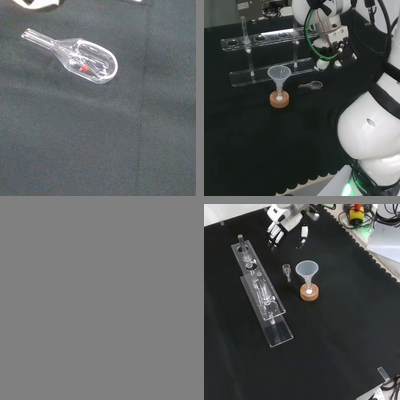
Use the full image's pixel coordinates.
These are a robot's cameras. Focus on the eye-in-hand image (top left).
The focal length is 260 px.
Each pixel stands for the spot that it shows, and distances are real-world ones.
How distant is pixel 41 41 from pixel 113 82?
91 mm

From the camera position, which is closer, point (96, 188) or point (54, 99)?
point (96, 188)

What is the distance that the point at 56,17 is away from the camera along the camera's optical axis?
304 millimetres

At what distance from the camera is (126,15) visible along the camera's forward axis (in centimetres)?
32.2

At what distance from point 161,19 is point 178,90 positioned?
0.331ft

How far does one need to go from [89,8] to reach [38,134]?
171 mm

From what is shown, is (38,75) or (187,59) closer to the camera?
(38,75)

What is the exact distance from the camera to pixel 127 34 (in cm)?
30.9

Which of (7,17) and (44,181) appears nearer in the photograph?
(44,181)

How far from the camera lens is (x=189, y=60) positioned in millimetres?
305

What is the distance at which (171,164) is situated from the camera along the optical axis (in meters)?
0.245

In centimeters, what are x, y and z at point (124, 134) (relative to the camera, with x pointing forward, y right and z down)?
(25.1, 2.5, 3.6)

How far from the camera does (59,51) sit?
0.271m

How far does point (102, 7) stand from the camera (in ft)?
1.059

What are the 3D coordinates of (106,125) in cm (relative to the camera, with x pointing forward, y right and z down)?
(25.3, 0.9, 2.7)

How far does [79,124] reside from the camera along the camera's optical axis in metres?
0.249

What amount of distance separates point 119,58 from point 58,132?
11.1 cm
